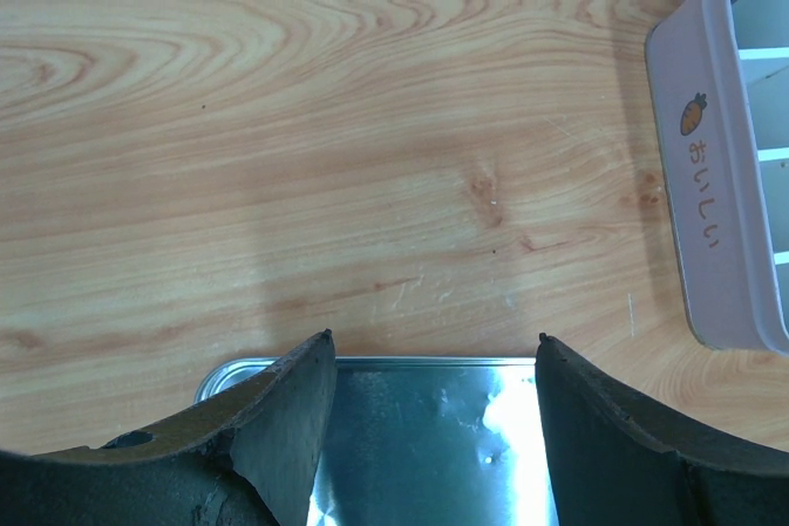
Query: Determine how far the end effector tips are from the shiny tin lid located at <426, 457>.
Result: 104 millimetres
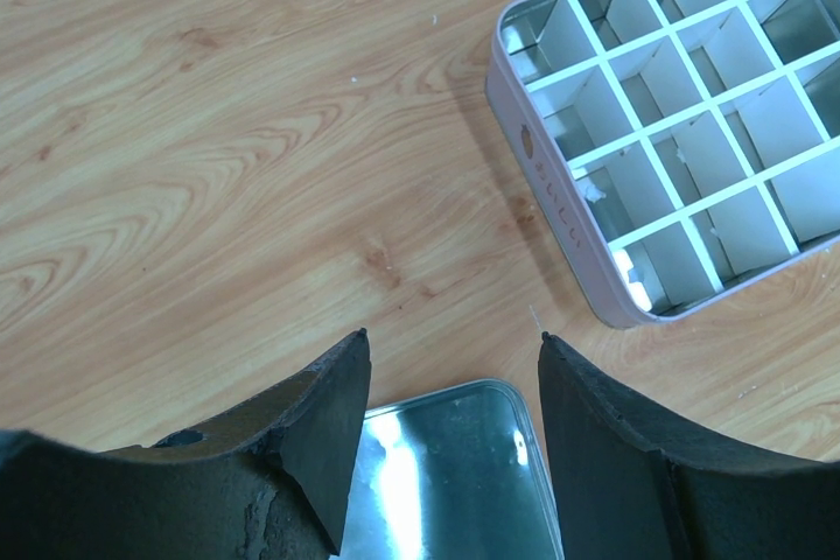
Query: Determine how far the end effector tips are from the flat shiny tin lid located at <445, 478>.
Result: 155 millimetres
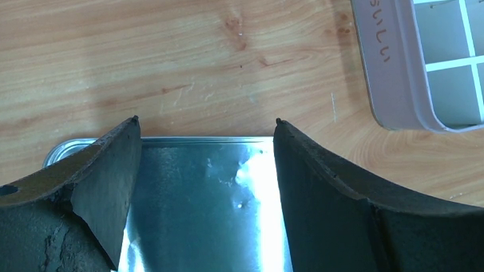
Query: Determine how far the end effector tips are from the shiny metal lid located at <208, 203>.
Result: 109 millimetres
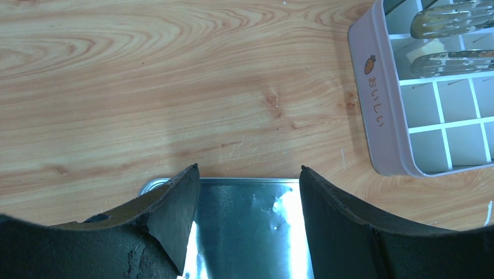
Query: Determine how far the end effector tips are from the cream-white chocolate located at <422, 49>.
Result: 225 millimetres
